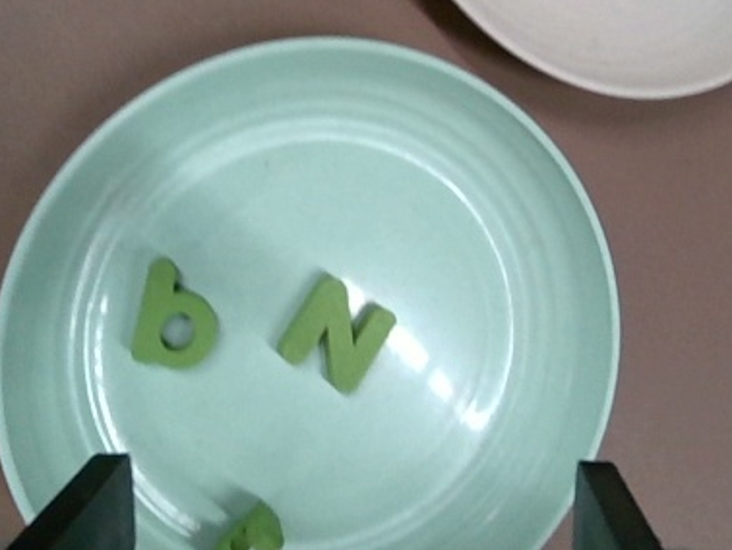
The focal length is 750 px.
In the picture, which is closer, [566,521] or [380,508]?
[380,508]

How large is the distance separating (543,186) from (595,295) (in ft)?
0.139

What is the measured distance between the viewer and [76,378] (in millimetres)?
233

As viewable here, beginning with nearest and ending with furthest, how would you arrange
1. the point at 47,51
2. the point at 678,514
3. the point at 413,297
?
the point at 47,51 → the point at 413,297 → the point at 678,514

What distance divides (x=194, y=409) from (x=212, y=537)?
42 mm

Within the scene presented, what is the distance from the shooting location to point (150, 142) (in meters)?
0.222

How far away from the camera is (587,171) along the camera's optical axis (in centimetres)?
28.1

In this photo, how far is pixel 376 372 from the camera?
26.3cm

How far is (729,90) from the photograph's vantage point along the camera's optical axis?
11.57 inches

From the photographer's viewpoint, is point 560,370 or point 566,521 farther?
point 566,521

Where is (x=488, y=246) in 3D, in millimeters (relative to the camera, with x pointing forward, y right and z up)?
(267, 44, 10)

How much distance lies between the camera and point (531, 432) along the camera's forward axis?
271mm

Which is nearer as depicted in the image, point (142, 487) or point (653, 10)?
point (142, 487)

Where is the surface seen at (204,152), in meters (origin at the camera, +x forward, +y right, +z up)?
(0.234, -0.050, 0.038)

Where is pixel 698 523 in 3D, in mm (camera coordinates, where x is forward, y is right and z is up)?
(315, 139, -104)

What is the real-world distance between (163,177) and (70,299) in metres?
0.045

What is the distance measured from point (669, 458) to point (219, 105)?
0.739 ft

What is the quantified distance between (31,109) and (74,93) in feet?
0.043

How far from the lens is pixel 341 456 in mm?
263

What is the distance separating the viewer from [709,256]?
0.301 metres

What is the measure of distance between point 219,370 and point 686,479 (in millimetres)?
198

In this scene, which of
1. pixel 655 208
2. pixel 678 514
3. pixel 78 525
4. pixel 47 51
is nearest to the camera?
pixel 78 525

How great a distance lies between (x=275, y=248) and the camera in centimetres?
24.9
